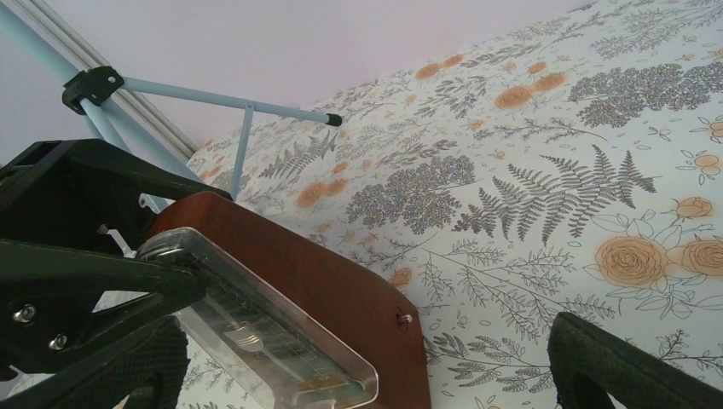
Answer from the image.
Is the spot at pixel (101, 276) at less than 9 centimetres from the camera? True or false?

false

delta depth the spot at pixel (588, 28) vs the spot at pixel (159, 230)?

around 26.9 centimetres

Say which is nearer to the lens: the spot at pixel (310, 373) or the spot at pixel (522, 353).

the spot at pixel (310, 373)

camera to the spot at pixel (132, 95) distance pls

around 81.5 centimetres

the depth at the spot at pixel (192, 365)?

around 39.8 centimetres

